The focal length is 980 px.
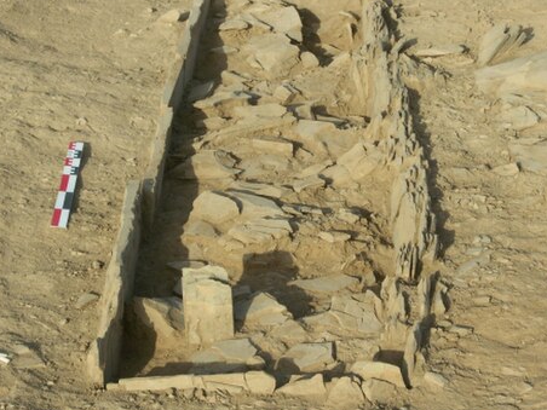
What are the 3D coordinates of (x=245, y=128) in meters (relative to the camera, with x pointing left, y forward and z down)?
(0.26, 8.87, -0.69)

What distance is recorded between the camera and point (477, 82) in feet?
28.8

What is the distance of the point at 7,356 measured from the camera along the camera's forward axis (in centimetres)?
609

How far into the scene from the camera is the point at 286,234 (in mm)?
7389

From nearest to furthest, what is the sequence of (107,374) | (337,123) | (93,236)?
(107,374), (93,236), (337,123)

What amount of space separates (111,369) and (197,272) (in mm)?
832

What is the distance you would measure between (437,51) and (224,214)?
2972mm

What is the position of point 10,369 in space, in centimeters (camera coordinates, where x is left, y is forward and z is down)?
(161, 600, 100)

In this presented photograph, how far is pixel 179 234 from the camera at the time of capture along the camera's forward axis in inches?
301

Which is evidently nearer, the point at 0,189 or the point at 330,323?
the point at 330,323

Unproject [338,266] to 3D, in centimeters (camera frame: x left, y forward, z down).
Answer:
(-48, 723, 46)

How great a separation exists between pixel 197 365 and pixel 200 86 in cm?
407

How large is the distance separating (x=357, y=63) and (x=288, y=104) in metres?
0.77

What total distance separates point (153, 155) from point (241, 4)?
358cm

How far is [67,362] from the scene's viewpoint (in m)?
6.14

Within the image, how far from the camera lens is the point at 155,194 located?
7.72m

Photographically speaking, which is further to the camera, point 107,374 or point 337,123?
point 337,123

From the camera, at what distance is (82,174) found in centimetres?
814

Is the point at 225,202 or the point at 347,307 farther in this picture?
the point at 225,202

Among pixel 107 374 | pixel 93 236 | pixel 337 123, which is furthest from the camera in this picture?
pixel 337 123

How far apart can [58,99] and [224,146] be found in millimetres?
1620

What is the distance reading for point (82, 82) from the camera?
30.9ft

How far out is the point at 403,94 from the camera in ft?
27.6
